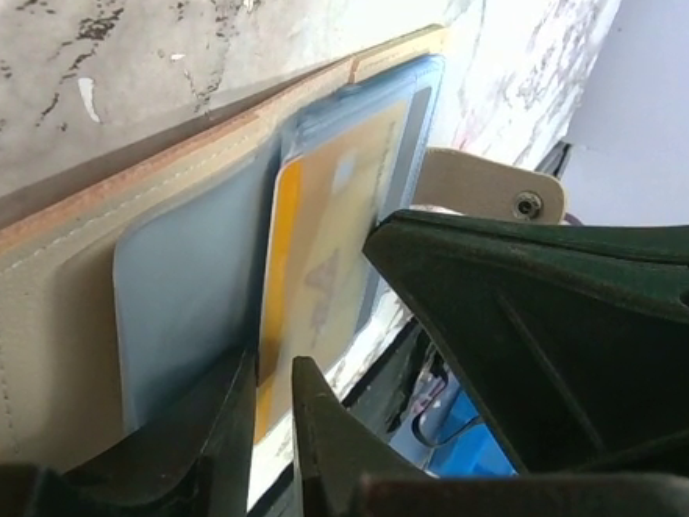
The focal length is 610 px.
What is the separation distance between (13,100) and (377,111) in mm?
92

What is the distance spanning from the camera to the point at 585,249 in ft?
0.511

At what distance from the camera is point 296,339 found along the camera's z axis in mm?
160

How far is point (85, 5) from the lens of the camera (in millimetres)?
73

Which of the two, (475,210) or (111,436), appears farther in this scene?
(475,210)

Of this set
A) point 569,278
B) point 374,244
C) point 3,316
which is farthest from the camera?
point 374,244

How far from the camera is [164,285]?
0.102m

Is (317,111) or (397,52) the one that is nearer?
(317,111)

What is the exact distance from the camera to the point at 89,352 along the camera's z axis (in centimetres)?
9.1

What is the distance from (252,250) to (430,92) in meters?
0.079

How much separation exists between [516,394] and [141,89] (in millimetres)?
127

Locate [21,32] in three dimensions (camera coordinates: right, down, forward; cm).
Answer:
(-3.6, -2.5, 6.6)

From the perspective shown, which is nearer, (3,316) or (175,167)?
(3,316)

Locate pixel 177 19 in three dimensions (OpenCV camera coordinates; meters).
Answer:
(-0.024, -0.034, 0.088)

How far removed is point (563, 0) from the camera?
341 millimetres

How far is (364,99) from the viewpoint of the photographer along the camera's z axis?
14.0 cm

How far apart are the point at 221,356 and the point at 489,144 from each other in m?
0.241

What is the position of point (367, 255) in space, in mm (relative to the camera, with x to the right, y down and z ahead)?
(6, -1, 177)

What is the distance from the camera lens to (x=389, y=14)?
0.153 m

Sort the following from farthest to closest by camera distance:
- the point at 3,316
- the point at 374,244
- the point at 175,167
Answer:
the point at 374,244, the point at 175,167, the point at 3,316

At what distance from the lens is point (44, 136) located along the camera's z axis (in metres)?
0.074

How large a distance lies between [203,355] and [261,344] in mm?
19

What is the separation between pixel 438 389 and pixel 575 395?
0.323m
